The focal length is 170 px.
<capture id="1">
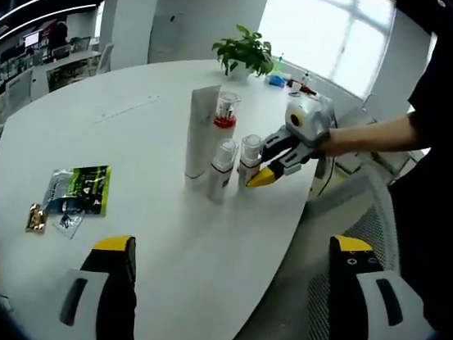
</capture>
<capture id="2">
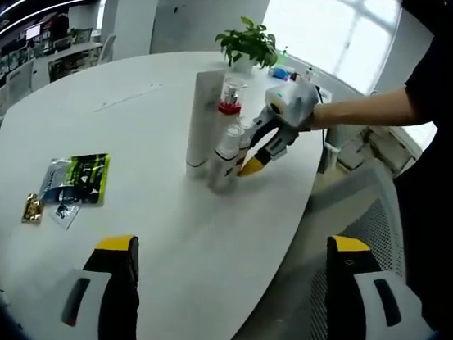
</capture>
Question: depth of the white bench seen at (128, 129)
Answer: 36.1 cm

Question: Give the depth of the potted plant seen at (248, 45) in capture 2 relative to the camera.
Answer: 78.7 cm

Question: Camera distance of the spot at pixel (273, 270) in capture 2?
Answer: 22.5 cm

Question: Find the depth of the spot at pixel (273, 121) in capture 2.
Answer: 31.2 cm

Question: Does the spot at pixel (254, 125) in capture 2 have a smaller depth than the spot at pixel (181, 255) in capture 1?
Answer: no

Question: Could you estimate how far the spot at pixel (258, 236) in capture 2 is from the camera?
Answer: 26.3 cm

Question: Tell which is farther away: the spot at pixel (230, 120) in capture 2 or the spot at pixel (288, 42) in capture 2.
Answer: the spot at pixel (288, 42) in capture 2

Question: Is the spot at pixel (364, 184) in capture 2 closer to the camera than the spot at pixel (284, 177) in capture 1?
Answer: yes

